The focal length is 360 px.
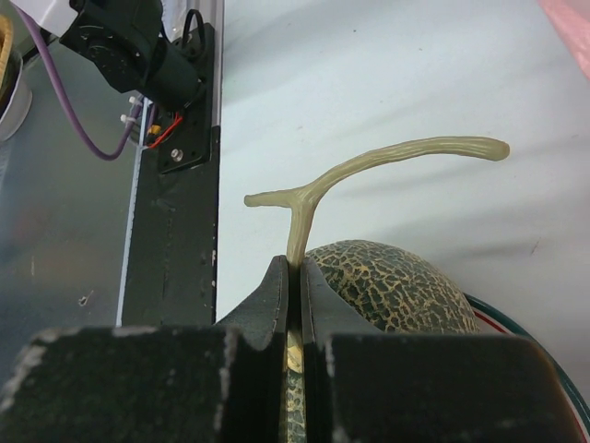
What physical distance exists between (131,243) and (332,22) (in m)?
0.317

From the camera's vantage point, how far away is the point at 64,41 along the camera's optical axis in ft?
1.015

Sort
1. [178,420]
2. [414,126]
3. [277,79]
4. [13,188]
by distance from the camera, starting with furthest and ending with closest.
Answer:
[13,188] → [277,79] → [414,126] → [178,420]

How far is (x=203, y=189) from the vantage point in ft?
1.215

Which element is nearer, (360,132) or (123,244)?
(360,132)

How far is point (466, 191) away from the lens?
251mm

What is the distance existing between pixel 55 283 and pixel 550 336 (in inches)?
19.99

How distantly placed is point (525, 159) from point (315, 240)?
0.522 feet

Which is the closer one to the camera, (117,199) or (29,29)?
(29,29)

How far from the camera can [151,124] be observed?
45.1 centimetres

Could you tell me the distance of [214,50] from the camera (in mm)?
434

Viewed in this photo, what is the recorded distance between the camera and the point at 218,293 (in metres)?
0.323

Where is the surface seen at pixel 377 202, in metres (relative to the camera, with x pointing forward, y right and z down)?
(0.279, 0.061, -0.017)

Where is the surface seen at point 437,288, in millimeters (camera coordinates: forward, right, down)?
(142, 55, 25)

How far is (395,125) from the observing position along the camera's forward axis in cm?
29.4

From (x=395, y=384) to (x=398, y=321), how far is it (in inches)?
3.93

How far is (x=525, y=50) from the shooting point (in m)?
0.263
